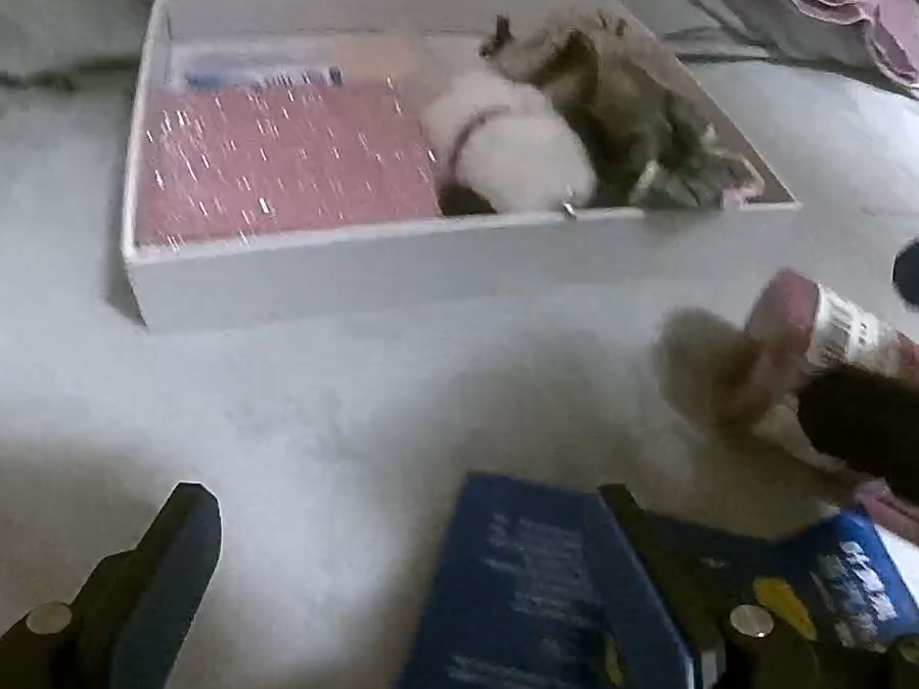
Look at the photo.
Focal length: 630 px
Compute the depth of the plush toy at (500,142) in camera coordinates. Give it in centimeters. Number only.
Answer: 20.1
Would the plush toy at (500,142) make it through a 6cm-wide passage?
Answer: yep
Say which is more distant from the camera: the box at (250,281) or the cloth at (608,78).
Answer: cloth
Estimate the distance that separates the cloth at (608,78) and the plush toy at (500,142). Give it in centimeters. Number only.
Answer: 6.1
